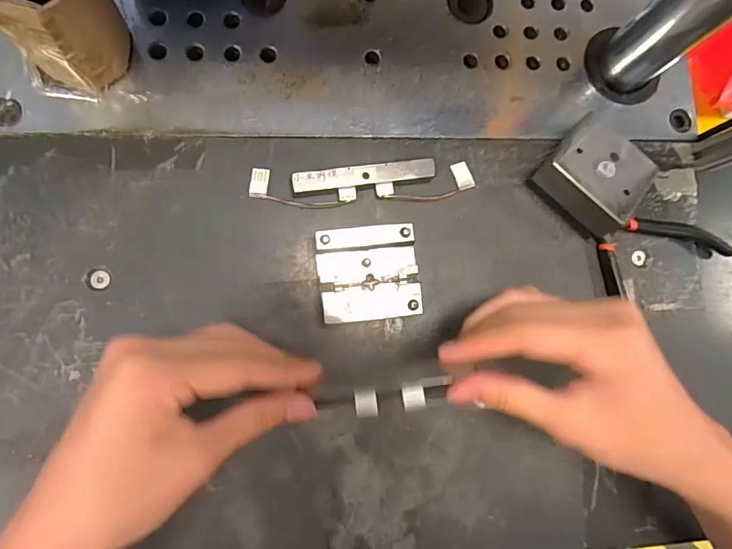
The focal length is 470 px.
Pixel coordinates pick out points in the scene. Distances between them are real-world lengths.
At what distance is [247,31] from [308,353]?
0.231 meters

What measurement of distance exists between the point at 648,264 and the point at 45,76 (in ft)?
1.442

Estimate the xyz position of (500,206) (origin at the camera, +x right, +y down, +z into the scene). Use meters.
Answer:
(0.097, -0.049, 0.341)

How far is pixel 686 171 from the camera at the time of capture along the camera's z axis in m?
0.366

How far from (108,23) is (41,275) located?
161 millimetres

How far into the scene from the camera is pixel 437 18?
35.1cm

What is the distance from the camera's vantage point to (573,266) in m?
0.345

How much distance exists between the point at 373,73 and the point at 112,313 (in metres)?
0.243

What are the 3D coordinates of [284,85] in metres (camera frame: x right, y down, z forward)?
(-0.057, -0.133, 0.331)

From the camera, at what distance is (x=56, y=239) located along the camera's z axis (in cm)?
30.5

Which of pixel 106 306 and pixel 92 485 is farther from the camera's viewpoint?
pixel 106 306

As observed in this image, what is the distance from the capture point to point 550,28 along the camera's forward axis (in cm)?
36.6

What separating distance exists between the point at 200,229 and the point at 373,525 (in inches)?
8.99

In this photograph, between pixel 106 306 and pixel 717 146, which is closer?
pixel 106 306

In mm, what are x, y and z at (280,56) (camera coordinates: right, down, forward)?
(-61, -154, 334)

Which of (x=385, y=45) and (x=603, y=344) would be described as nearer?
(x=603, y=344)

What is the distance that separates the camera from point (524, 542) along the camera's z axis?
12.79 inches

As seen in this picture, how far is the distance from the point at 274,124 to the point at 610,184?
233 millimetres

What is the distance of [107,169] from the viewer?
311mm

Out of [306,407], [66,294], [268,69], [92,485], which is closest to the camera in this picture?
[92,485]

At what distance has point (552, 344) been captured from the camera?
0.743ft

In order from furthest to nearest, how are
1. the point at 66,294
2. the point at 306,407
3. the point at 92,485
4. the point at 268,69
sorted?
the point at 268,69, the point at 66,294, the point at 306,407, the point at 92,485

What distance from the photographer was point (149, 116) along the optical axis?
0.316m
